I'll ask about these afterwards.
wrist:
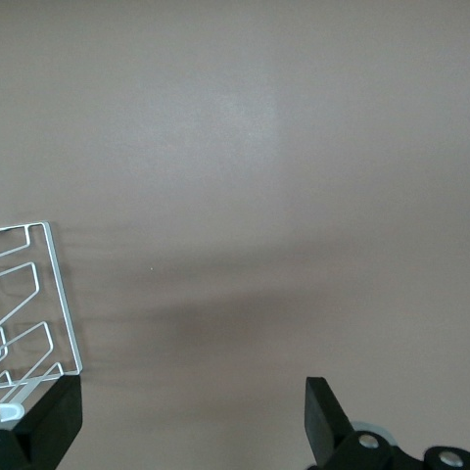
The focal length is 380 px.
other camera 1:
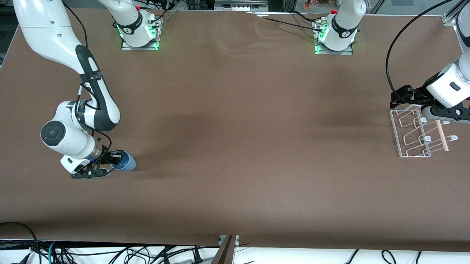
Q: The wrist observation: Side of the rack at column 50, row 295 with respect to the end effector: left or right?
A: The answer is left.
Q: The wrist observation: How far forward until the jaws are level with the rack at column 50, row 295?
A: 37.0cm.
